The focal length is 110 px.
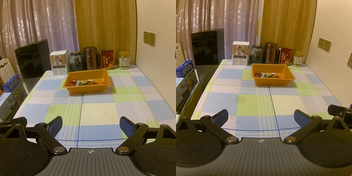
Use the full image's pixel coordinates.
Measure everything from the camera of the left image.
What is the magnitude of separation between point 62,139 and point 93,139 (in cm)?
12.4

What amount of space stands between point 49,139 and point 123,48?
95.9 cm

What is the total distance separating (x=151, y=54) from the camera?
62.7 centimetres

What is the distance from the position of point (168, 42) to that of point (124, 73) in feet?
1.461

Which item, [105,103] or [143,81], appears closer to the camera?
[105,103]

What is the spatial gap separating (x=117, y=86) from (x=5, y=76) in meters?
1.524

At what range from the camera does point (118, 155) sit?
5.2cm

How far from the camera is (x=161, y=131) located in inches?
2.66

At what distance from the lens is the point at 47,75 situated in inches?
36.18

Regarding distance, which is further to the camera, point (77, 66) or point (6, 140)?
point (77, 66)

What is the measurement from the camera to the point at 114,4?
0.675 meters

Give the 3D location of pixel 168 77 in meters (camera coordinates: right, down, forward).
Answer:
(0.425, -0.060, 0.463)

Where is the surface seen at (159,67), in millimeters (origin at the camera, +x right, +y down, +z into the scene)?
(427, -124, 549)

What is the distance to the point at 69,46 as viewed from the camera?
1679 millimetres

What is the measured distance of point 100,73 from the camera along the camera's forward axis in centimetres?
75.9

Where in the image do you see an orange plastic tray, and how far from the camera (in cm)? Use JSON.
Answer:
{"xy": [106, 76], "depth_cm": 67.7}

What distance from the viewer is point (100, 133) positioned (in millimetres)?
403

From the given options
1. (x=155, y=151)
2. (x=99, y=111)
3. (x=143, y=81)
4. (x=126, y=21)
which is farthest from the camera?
(x=126, y=21)
